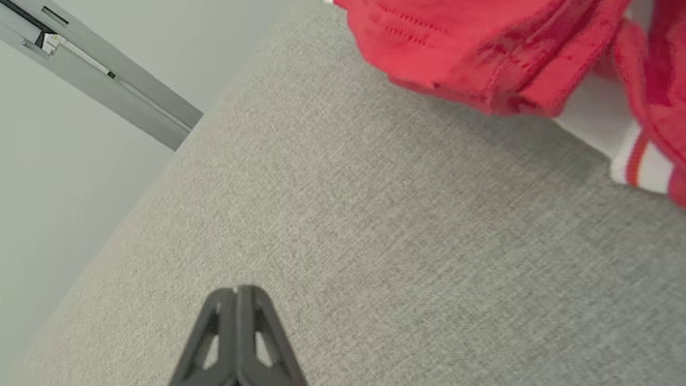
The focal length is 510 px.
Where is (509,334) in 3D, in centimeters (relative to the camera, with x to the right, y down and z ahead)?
(4.8, 4.2, 16.0)

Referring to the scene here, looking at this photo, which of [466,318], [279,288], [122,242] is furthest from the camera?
[122,242]

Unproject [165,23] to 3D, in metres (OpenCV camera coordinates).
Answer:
(-0.238, -0.230, 0.687)

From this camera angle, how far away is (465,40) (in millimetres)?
160

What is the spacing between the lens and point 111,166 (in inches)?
29.08

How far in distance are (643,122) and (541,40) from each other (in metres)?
0.031

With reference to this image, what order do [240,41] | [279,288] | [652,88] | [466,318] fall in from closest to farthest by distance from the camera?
[652,88] < [466,318] < [279,288] < [240,41]

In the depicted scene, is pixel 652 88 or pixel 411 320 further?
pixel 411 320

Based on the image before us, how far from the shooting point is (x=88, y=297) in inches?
14.86

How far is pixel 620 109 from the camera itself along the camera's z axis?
167 mm

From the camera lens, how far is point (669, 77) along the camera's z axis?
5.90 inches

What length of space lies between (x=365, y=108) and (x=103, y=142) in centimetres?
58.6

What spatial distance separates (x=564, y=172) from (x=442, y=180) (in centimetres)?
4.1

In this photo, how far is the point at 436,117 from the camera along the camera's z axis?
0.223 m

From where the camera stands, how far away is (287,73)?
33.6 cm

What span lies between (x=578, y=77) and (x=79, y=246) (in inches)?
31.69

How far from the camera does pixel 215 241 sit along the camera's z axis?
0.927 ft

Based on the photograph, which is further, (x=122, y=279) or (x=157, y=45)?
(x=157, y=45)

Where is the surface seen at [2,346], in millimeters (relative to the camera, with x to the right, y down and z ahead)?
(-621, 278, 809)

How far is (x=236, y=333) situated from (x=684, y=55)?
134mm

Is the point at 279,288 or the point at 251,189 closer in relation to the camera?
the point at 279,288

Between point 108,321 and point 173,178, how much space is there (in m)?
0.123

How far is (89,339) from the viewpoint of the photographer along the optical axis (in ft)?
1.082
